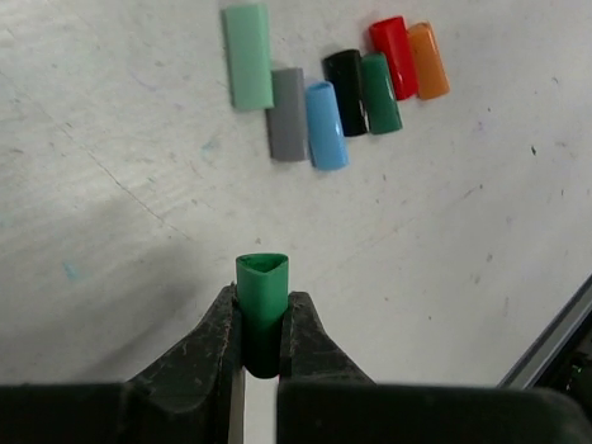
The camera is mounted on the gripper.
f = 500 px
Operator: Please report the distance between the lens and the surface at <198, 74>.
(a) 15.1 centimeters (b) 8.4 centimeters (c) 27.2 centimeters (d) 4.6 centimeters
Robot: (a)
Operator: The surface at <93, 270> — depth?
(a) 28.3 centimeters (b) 6.9 centimeters (c) 13.9 centimeters
Robot: (c)
Operator: The surface at <36, 142> is how far from the camera?
(a) 5.1 centimeters (b) 3.3 centimeters (c) 12.4 centimeters (d) 8.0 centimeters
Robot: (c)
Operator: The surface at <571, 18> is how far from the surface at <36, 142>?
(a) 62.0 centimeters (b) 31.8 centimeters
Robot: (b)
Operator: Compare the depth of the surface at <587, 111> and the surface at <157, 114>. Which is farther?
(a) the surface at <587, 111> (b) the surface at <157, 114>
Robot: (a)
Operator: Let me check the distance from the surface at <587, 111> to the surface at <198, 74>.
(a) 31.5 centimeters (b) 53.1 centimeters
Robot: (a)
